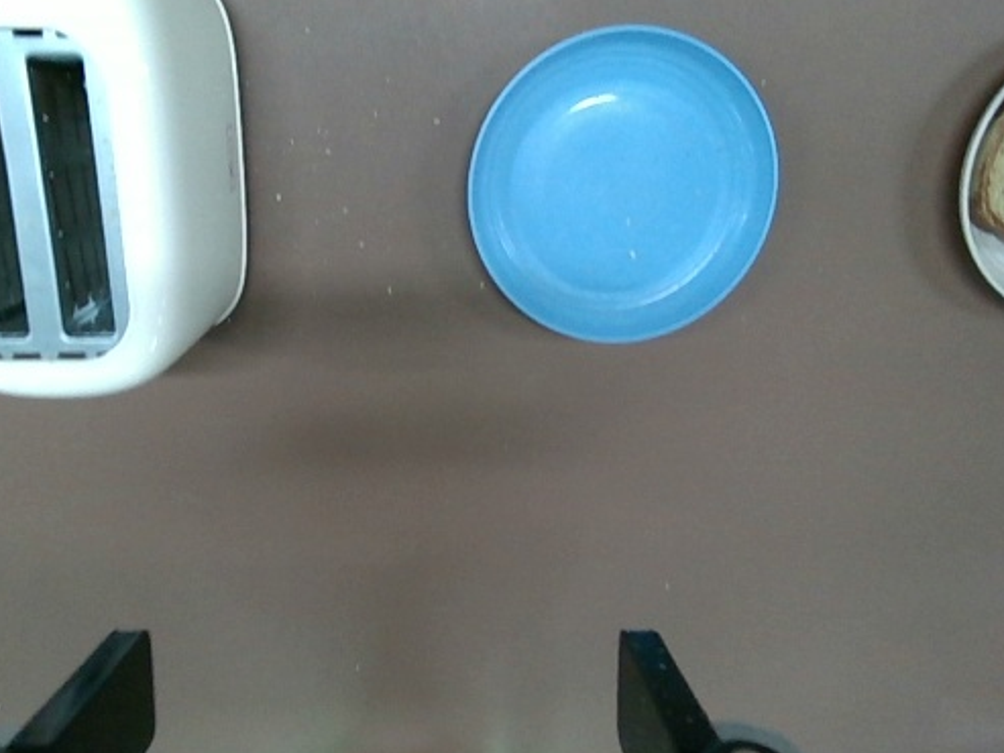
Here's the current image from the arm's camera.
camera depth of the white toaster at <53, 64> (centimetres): 35.8
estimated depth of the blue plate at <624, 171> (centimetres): 51.6
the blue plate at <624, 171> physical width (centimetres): 19.8
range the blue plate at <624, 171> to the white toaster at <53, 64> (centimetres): 33.7
